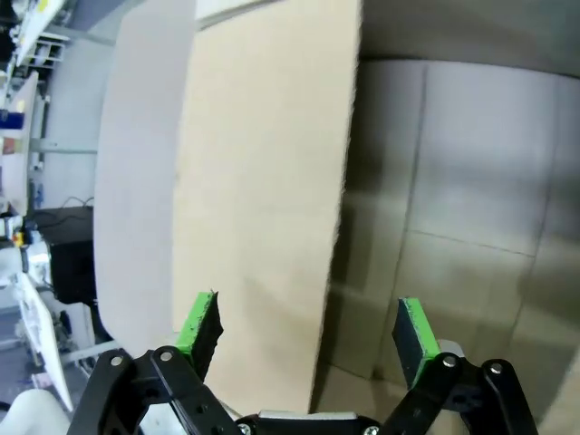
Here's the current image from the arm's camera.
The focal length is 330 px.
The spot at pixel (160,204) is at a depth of 0.318 m.
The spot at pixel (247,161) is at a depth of 0.161 m.
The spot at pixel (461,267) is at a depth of 0.179 m.
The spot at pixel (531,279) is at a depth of 0.155 m.
